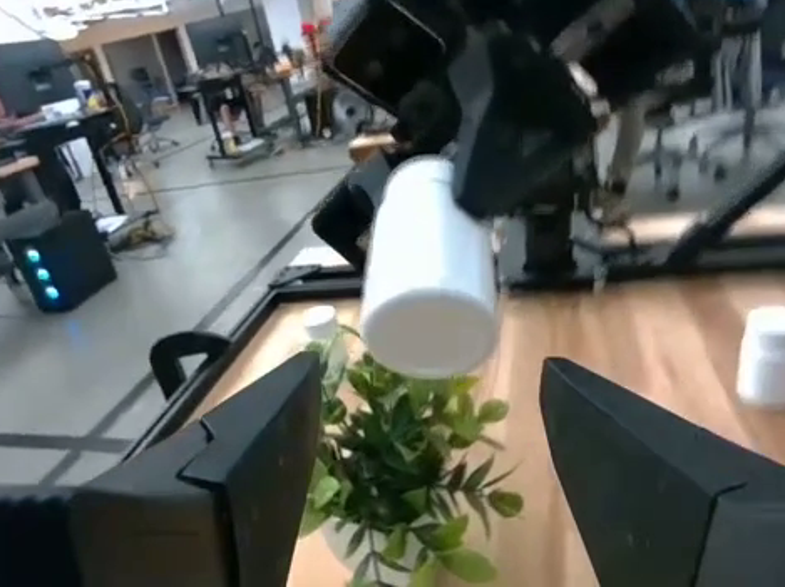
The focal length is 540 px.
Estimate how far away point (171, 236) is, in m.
4.172
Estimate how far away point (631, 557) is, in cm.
7.5
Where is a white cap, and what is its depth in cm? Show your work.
Pixel: (775, 325)
Edge pixels: (774, 306), (774, 352)
Size in the image = 352 - 306 = 46 px
Real size ≈ 3.6 cm
Depth = focal length * real size / size in the image = 540 * 3.6 / 46 = 42.3 cm
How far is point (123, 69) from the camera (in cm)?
445.9
